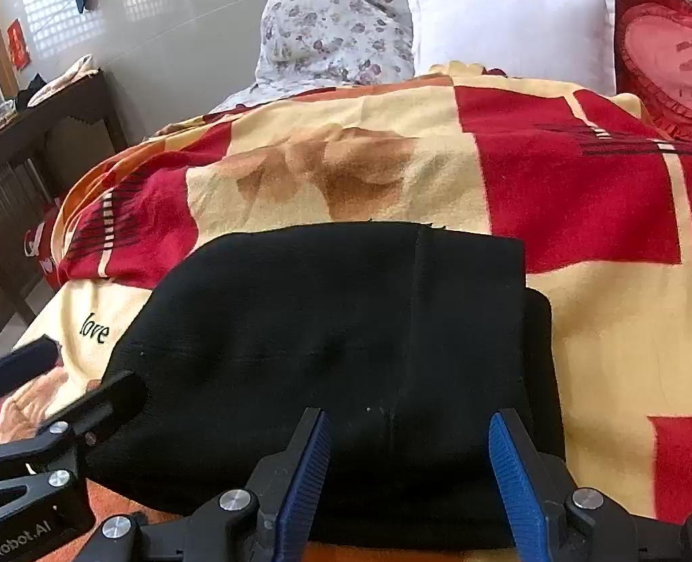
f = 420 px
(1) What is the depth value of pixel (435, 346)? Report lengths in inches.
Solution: 6.2 inches
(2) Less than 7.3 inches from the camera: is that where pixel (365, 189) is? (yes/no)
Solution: No
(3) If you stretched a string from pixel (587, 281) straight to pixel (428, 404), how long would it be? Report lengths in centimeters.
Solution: 12.6 centimeters
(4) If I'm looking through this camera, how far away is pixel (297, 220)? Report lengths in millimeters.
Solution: 297 millimeters
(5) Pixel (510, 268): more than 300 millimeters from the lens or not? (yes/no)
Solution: No
